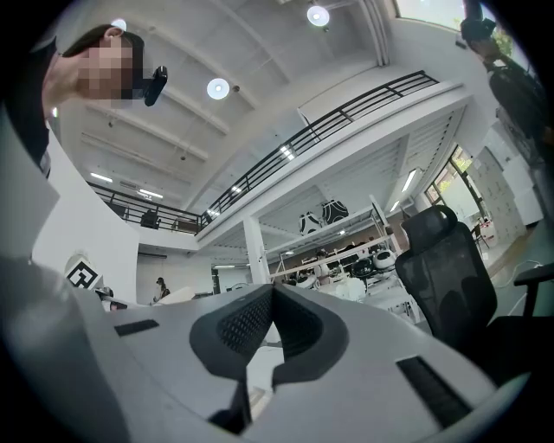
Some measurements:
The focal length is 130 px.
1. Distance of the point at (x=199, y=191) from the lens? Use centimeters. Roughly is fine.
484
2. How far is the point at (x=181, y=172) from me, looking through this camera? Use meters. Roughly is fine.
5.27
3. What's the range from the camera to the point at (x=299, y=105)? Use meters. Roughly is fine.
2.74
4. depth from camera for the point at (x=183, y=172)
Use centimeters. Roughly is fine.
529
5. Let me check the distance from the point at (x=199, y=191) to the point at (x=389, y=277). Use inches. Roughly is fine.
249
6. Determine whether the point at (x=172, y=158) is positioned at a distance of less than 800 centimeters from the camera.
Yes.
